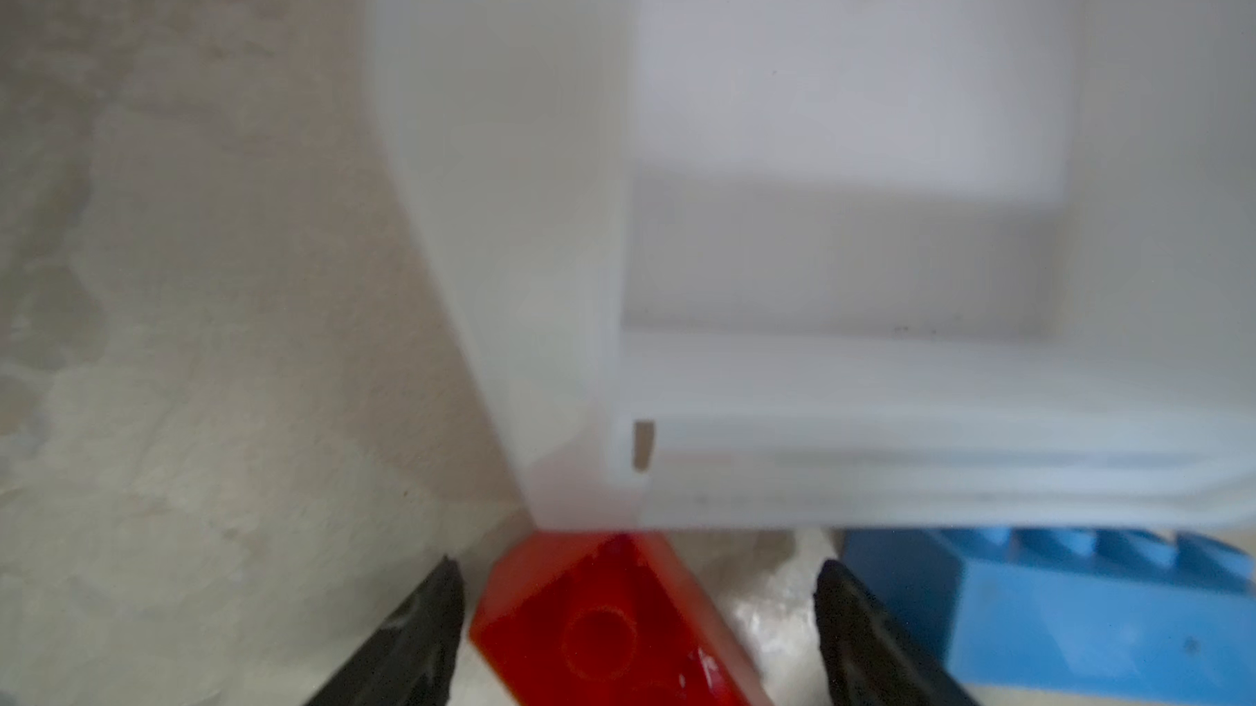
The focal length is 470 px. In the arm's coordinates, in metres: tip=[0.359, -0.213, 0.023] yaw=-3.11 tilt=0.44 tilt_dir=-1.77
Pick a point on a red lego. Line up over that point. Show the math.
Red lego: at (606, 642)
Spot straight below the gripper: (634, 583)
Error right in the image ≈ -0.006 m
Error up in the image ≈ -0.001 m
Image right, in the arm's axes = (cos(yaw), sin(yaw)) = (cos(-3.11), sin(-3.11)) = (-1.000, -0.032)
Image up, in the arm's axes = (-sin(yaw), cos(yaw)) = (0.032, -1.000)
Move = error right · image right + error up · image up = -0.006 · (-1.000, -0.032) + (-0.001) · (0.032, -1.000) = (0.006, 0.001) m
New position = tip + move = (0.359, -0.213) + (0.006, 0.001) = (0.365, -0.212) m
Length of the move = √(0.006² + 0.001²) = 0.006 m
Lined up to begin with (within 0.02 m)? 0.006 < 0.02, so yes
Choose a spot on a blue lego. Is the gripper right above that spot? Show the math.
Blue lego: at (1072, 610)
Spot straight below the gripper: (634, 583)
Error right in the image ≈ 0.068 m
Error up in the image ≈ 0.007 m, after correcting for the viewing angle (in raw pixels, the point is below the landing spot)
Image right, in the arm's axes = (cos(yaw), sin(yaw)) = (cos(-3.11), sin(-3.11)) = (-1.000, -0.032)
Image up, in the arm's axes = (-sin(yaw), cos(yaw)) = (0.032, -1.000)
Move = error right · image right + error up · image up = 0.068 · (-1.000, -0.032) + 0.007 · (0.032, -1.000) = (-0.068, -0.009) m
New position = tip + move = (0.359, -0.213) + (-0.068, -0.009) = (0.291, -0.222) m
Length of the move = √((-0.068)² + (-0.009)²) = 0.069 m
Lined up (within 0.02 m)? 0.069 ≥ 0.02, so no
